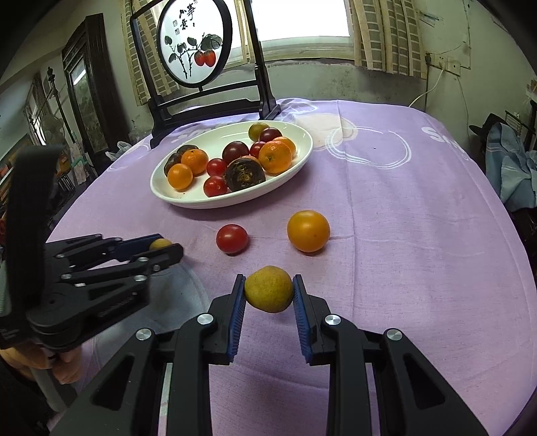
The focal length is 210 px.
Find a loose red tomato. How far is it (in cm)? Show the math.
Location: (232, 238)
Edges: (217, 247), (246, 232)
Span in pixels = sqrt((246 - 217)^2 + (247 - 232)^2) = 33 px
True span: about 3.2 cm
Depth = focal length * true span / span in pixels = 210 * 3.2 / 33 = 20.4 cm
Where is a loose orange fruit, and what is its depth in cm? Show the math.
Location: (307, 231)
Edges: (287, 231), (330, 231)
Span in pixels = 330 - 287 = 43 px
True span: about 3.9 cm
Depth = focal length * true span / span in pixels = 210 * 3.9 / 43 = 19.0 cm
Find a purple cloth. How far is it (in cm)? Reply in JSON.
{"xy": [420, 252], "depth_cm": 16.1}
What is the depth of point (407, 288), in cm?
14.2
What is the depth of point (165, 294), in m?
0.18
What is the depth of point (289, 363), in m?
0.13
